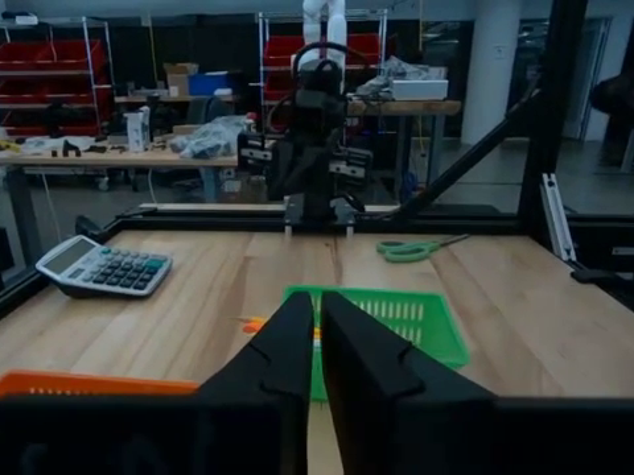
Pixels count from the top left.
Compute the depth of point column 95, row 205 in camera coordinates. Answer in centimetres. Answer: 355.0 centimeters
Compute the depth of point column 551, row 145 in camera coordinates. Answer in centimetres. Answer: 71.0 centimeters
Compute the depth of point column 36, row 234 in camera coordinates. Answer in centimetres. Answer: 259.0 centimeters
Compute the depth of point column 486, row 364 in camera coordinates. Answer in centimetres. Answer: 40.8 centimeters
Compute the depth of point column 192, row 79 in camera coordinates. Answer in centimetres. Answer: 446.2 centimeters
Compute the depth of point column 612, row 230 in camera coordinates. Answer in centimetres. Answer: 75.4 centimeters
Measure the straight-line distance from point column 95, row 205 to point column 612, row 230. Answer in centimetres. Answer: 370.1 centimeters
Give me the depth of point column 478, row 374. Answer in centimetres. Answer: 39.5 centimeters
